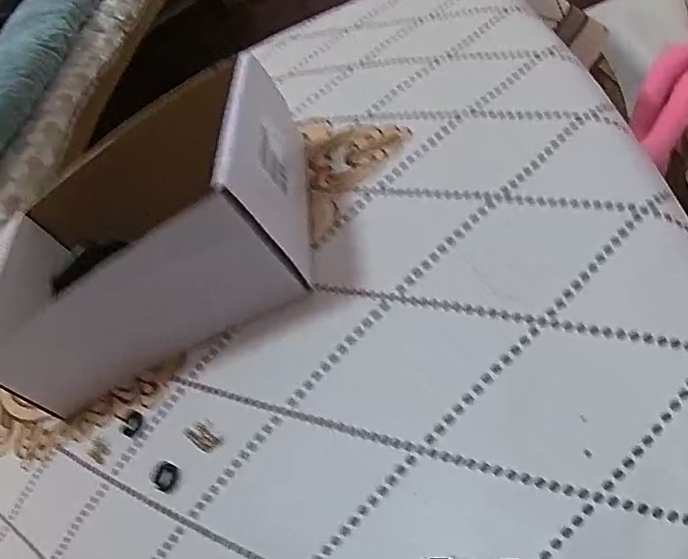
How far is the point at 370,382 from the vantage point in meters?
0.215

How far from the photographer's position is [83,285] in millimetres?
230

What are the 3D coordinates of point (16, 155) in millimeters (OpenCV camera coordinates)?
(-481, -209, 725)

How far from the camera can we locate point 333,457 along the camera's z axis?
0.668ft

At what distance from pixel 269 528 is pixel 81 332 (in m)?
0.132

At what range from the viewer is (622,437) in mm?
159

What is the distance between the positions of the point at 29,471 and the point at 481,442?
27.6 centimetres

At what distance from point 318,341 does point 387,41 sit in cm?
24.0

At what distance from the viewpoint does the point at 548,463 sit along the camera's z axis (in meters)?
0.165

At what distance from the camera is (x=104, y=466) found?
0.868 ft

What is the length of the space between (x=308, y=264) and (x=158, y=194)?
0.139 meters

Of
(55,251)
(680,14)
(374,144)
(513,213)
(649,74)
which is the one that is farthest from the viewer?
(680,14)

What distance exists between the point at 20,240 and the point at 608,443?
0.343 m

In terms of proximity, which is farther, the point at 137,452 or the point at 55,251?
the point at 55,251

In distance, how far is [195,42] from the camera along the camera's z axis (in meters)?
2.007

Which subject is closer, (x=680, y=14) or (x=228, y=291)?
(x=228, y=291)

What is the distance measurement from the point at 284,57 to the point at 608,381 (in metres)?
0.363

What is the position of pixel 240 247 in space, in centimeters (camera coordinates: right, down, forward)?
(-4.2, -1.4, 23.1)

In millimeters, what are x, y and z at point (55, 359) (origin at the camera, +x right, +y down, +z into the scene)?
(-149, 31, 265)

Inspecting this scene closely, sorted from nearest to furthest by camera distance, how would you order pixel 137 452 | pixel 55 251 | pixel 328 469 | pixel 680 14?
pixel 328 469 < pixel 137 452 < pixel 55 251 < pixel 680 14

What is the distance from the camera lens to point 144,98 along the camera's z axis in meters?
1.866

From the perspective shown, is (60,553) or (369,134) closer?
(60,553)

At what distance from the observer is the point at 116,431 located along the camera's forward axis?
0.274 meters
